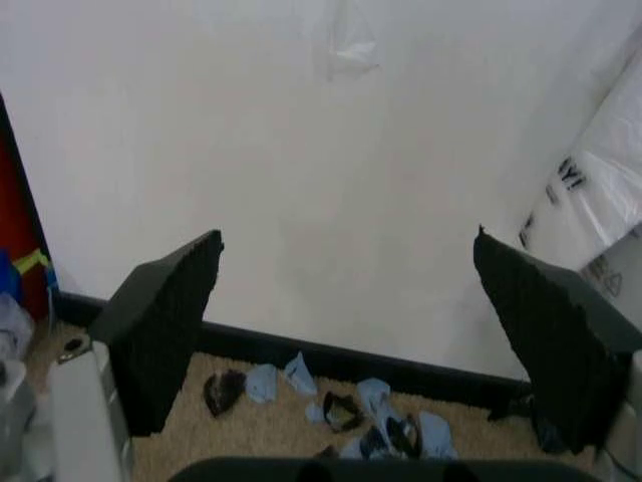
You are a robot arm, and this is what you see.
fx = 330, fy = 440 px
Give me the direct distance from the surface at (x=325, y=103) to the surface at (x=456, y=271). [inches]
9.7 inches

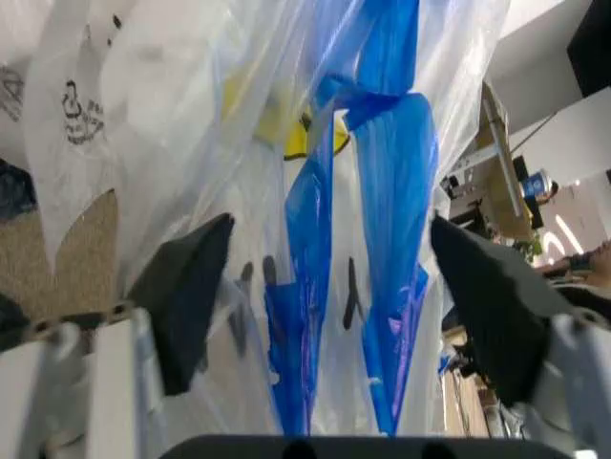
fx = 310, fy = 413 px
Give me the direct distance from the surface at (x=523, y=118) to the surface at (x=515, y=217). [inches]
152.6 inches

